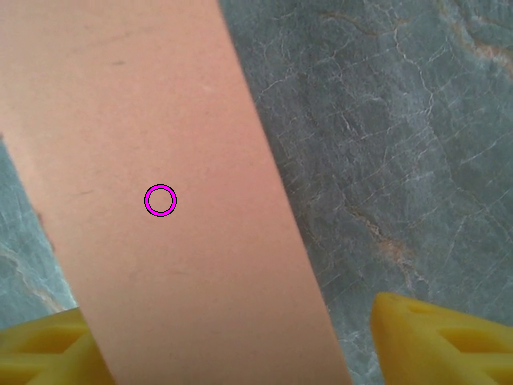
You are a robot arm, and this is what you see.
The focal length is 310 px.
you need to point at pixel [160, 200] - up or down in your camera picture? up
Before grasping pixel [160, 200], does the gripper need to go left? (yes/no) yes
